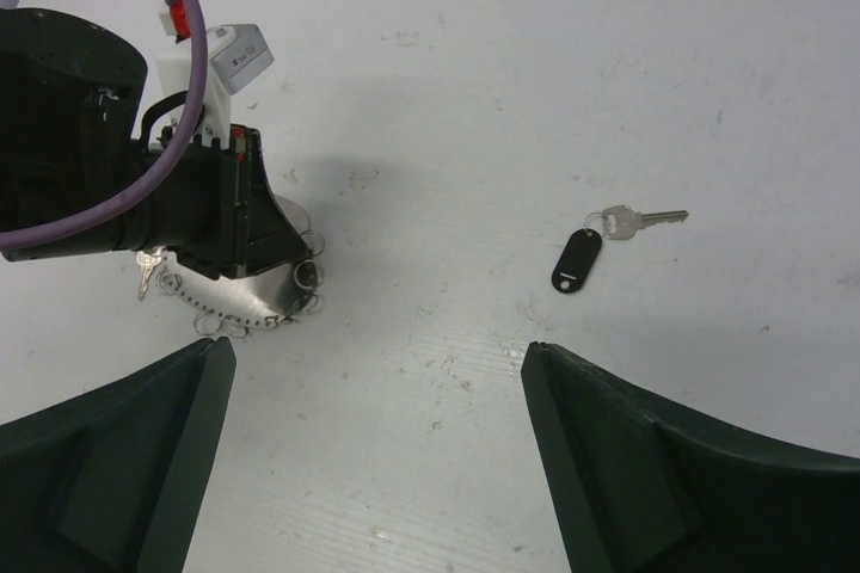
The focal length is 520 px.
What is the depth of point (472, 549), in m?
0.32
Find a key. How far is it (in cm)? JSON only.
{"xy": [624, 221], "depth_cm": 35.2}
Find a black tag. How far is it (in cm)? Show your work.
Pixel: (582, 250)
Edges: (561, 291), (591, 231)
Apparent size = √((591 - 561)² + (291 - 231)²) = 67 px
Real size ≈ 4.7 cm
Depth = focal length × real size / apparent size = 520 × 4.7 / 67 = 36.5 cm
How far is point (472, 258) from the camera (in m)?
0.38
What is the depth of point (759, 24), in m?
0.36
